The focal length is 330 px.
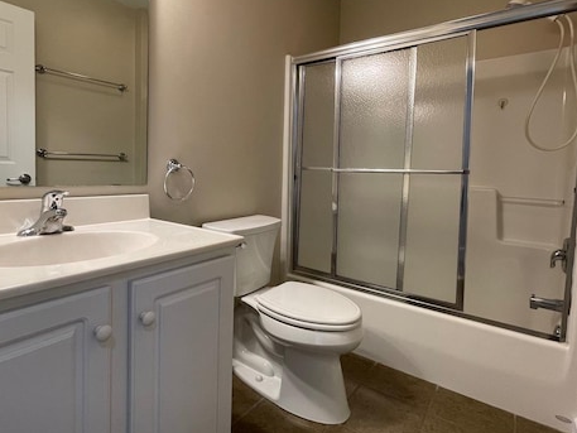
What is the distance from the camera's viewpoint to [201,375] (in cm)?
99

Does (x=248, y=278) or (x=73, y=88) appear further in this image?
(x=248, y=278)

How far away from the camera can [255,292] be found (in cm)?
167

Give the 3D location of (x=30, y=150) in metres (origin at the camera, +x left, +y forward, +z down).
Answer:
(0.84, 1.03, -0.22)

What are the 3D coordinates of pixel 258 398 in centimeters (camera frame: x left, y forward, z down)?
(14, 158, 81)

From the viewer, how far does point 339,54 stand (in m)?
1.93

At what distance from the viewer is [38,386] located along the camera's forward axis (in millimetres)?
650

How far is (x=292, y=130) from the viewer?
82.7 inches

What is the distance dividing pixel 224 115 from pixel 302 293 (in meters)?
0.96

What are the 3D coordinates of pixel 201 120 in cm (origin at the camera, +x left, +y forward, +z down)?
(42, 154, -47)

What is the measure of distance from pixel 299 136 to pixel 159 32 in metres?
1.05

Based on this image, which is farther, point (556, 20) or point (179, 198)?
point (556, 20)

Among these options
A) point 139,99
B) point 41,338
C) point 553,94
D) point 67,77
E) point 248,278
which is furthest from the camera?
point 553,94

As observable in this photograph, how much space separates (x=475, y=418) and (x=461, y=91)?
5.09 ft

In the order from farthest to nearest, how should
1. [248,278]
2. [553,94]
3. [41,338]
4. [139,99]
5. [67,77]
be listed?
[553,94] > [248,278] > [139,99] > [67,77] > [41,338]

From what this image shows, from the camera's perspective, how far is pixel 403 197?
204 cm

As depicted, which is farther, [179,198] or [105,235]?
[179,198]

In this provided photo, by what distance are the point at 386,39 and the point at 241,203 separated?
47.4 inches

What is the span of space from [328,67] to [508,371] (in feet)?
5.96

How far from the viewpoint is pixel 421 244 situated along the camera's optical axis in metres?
2.12

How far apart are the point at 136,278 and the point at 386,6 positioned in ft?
8.22

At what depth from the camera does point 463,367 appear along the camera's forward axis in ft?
5.47

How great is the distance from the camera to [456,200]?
77.5 inches
